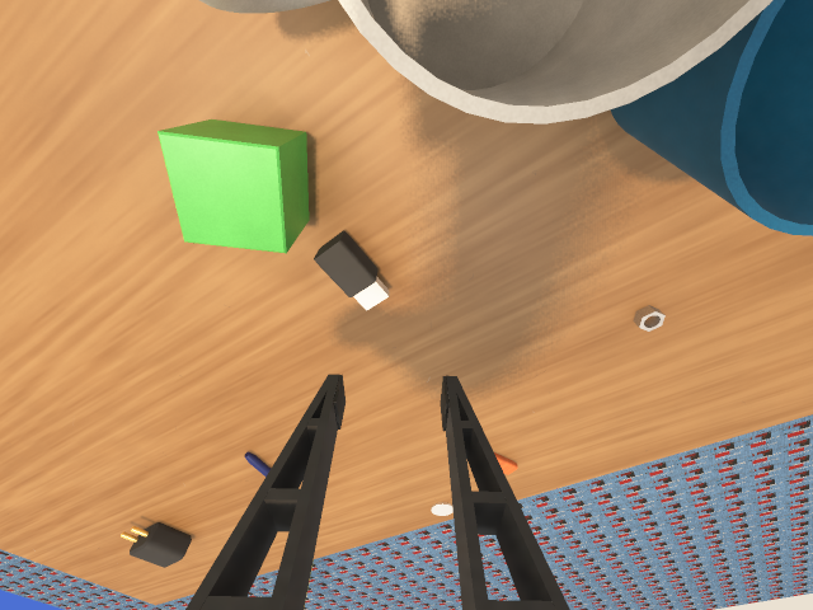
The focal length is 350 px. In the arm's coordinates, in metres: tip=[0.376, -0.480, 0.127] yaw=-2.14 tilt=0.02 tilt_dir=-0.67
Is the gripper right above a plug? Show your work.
Plug: pixel (352, 270)
Where the gripper would land: (397, 302)
Error right in the image ≈ -0.022 m
Error up in the image ≈ 0.029 m
Image right, in the arm's axes = (cos(yaw), sin(yaw)) = (cos(-2.14), sin(-2.14)) = (-0.539, -0.842)
Image up, in the arm's axes = (-sin(yaw), cos(yaw)) = (0.842, -0.539)
Move = error right × image right + error up × image up = -0.022 × (-0.539, -0.842) + 0.029 × (0.842, -0.539) = (0.036, 0.003) m
Target = tip + move = (0.376, -0.480) + (0.036, 0.003) = (0.412, -0.477) m
Distance to move = √(0.036² + 0.003²) = 0.036 m
Lined up (within 0.02 m)? 0.036 ≥ 0.02, so no
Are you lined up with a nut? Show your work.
Nut: pixel (651, 322)
Where the gripper would land: (397, 302)
Error right in the image ≈ 0.151 m
Error up in the image ≈ -0.010 m
Image right, in the arm's axes = (cos(yaw), sin(yaw)) = (cos(-2.14), sin(-2.14)) = (-0.539, -0.842)
Image up, in the arm's axes = (-sin(yaw), cos(yaw)) = (0.842, -0.539)
Move = error right × image right + error up × image up = 0.151 × (-0.539, -0.842) + (-0.010) × (0.842, -0.539) = (-0.090, -0.122) m
Target = tip + move = (0.376, -0.480) + (-0.090, -0.122) = (0.286, -0.602) m
Distance to move = √((-0.090)² + (-0.122)²) = 0.152 m
Lined up (within 0.02 m)? 0.152 ≥ 0.02, so no
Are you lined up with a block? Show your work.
Block: pixel (238, 183)
Where the gripper would land: (397, 302)
Error right in the image ≈ -0.058 m
Error up in the image ≈ 0.077 m
Image right, in the arm's axes = (cos(yaw), sin(yaw)) = (cos(-2.14), sin(-2.14)) = (-0.539, -0.842)
Image up, in the arm's axes = (-sin(yaw), cos(yaw)) = (0.842, -0.539)
Move = error right × image right + error up × image up = -0.058 × (-0.539, -0.842) + 0.077 × (0.842, -0.539) = (0.096, 0.007) m
Target = tip + move = (0.376, -0.480) + (0.096, 0.007) = (0.472, -0.473) m
Distance to move = √(0.096² + 0.007²) = 0.096 m
Lined up (within 0.02 m)? 0.096 ≥ 0.02, so no
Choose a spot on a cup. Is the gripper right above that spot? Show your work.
Cup: pixel (764, 121)
Where the gripper would land: (397, 302)
Error right in the image ≈ 0.136 m
Error up in the image ≈ 0.099 m
Image right, in the arm's axes = (cos(yaw), sin(yaw)) = (cos(-2.14), sin(-2.14)) = (-0.539, -0.842)
Image up, in the arm's axes = (-sin(yaw), cos(yaw)) = (0.842, -0.539)
Move = error right × image right + error up × image up = 0.136 × (-0.539, -0.842) + 0.099 × (0.842, -0.539) = (0.010, -0.168) m
Target = tip + move = (0.376, -0.480) + (0.010, -0.168) = (0.386, -0.648) m
Distance to move = √(0.010² + (-0.168)²) = 0.168 m
Lined up (within 0.02 m)? 0.168 ≥ 0.02, so no
